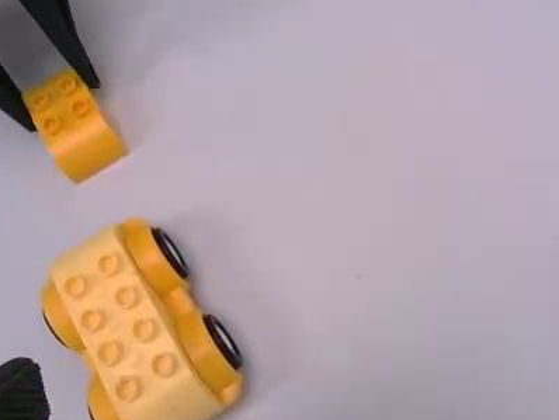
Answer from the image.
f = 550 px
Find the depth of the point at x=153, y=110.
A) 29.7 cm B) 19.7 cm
A) 29.7 cm
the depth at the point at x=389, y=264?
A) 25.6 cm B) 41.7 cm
A) 25.6 cm
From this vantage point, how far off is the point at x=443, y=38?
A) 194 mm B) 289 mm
B) 289 mm
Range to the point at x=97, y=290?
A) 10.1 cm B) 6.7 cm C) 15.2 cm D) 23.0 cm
D) 23.0 cm
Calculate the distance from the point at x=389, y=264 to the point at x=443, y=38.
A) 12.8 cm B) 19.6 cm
A) 12.8 cm
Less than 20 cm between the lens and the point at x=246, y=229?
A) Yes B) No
B) No
